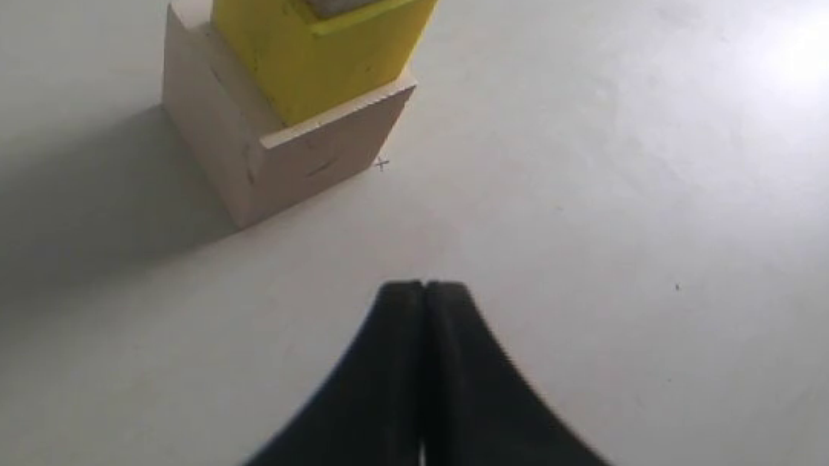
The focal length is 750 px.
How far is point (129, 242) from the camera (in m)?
0.343
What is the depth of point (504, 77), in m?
0.465
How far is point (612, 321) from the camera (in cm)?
39.9
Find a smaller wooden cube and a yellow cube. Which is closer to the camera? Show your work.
Smaller wooden cube: pixel (264, 164), depth ≈ 30.5 cm
Yellow cube: pixel (311, 63), depth ≈ 26.9 cm
Depths: 26.9 < 30.5
Closer to the camera: yellow cube
